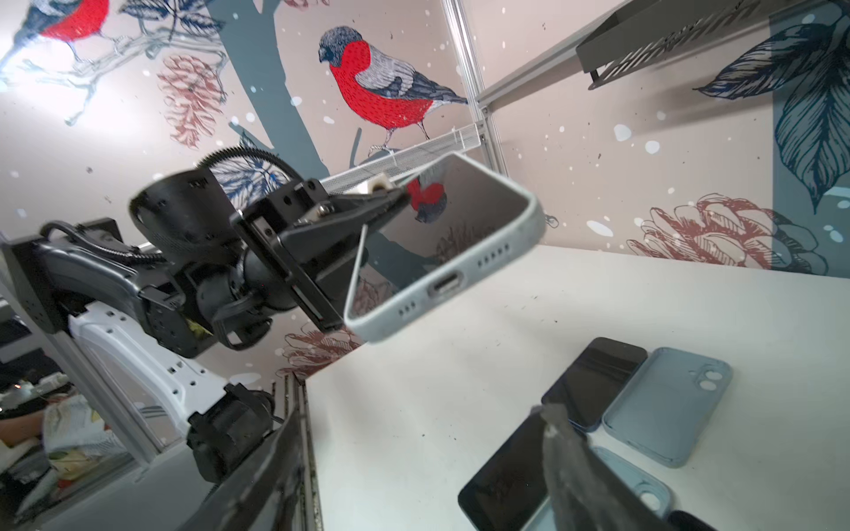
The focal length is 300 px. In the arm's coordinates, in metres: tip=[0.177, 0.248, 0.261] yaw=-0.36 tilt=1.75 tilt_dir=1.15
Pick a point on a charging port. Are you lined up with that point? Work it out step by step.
Charging port: at (446, 284)
Spot straight below the gripper: below the image
Offset right in the image: about 0.022 m
Offset up in the image: about 0.008 m
Image right, in the arm's axes = (cos(yaw), sin(yaw)) = (cos(-0.36), sin(-0.36)) = (0.936, -0.352)
Image up, in the arm's axes = (-sin(yaw), cos(yaw)) = (0.352, 0.936)
Move = offset right * image right + offset up * image up = 0.022 * (0.936, -0.352) + 0.008 * (0.352, 0.936) = (0.023, 0.000) m
Target = tip + move = (0.177, 0.248) + (0.023, 0.000) = (0.200, 0.248) m
Length of the move = sqrt(0.023^2 + 0.000^2) = 0.023 m
Lined up (within 0.02 m)? 0.023 >= 0.02, so no
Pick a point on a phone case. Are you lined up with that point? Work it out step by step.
Phone case: at (656, 417)
Spot straight below the gripper: below the image
Offset right in the image: about 0.191 m
Offset up in the image: about 0.189 m
Image right, in the arm's axes = (cos(yaw), sin(yaw)) = (cos(-0.36), sin(-0.36)) = (0.936, -0.352)
Image up, in the arm's axes = (-sin(yaw), cos(yaw)) = (0.352, 0.936)
Move = offset right * image right + offset up * image up = 0.191 * (0.936, -0.352) + 0.189 * (0.352, 0.936) = (0.245, 0.110) m
Target = tip + move = (0.177, 0.248) + (0.245, 0.110) = (0.422, 0.358) m
Length of the move = sqrt(0.245^2 + 0.110^2) = 0.269 m
Lined up (within 0.02 m)? 0.269 >= 0.02, so no
